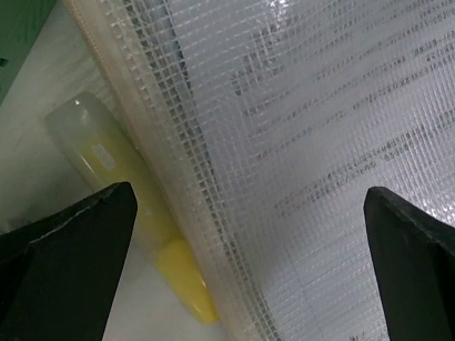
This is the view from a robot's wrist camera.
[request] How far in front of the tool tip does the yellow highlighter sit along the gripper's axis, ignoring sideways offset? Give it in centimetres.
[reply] Roughly 4.4 cm.
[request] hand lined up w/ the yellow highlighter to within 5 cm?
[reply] No.
